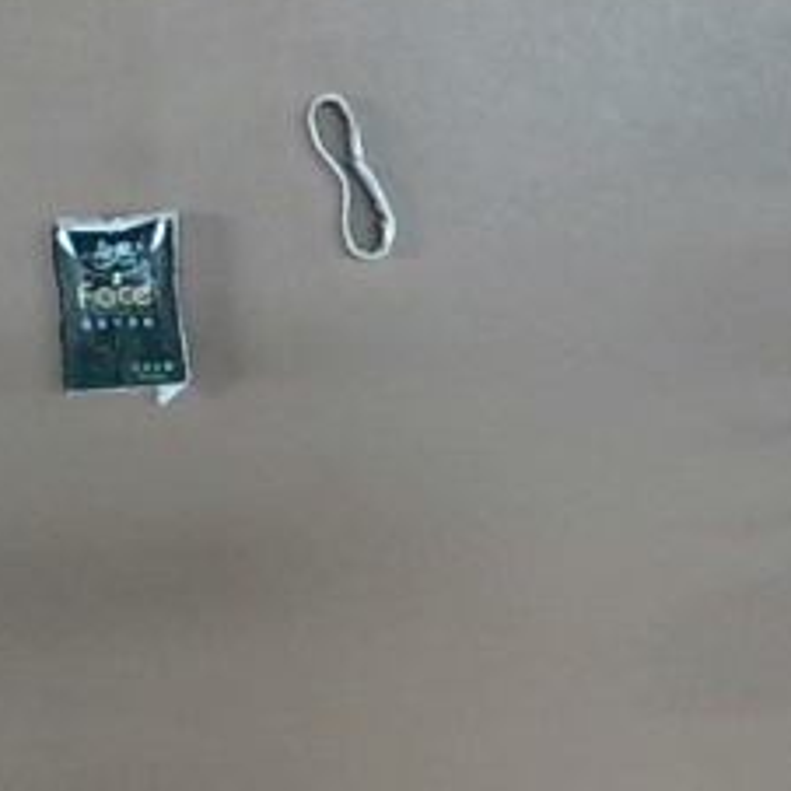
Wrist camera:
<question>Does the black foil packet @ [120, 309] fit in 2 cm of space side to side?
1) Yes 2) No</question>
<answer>2)</answer>
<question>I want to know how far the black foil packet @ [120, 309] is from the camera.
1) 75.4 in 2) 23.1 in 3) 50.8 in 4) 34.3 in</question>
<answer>2)</answer>
